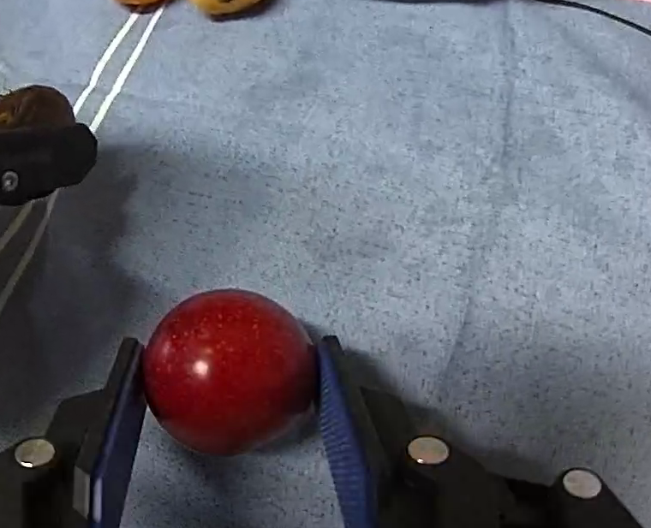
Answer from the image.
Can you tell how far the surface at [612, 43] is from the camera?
156mm

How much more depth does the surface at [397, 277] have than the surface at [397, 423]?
52mm

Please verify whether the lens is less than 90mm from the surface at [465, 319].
no

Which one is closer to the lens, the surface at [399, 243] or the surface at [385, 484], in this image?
the surface at [385, 484]

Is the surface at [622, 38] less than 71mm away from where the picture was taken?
no

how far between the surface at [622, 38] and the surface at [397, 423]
157mm

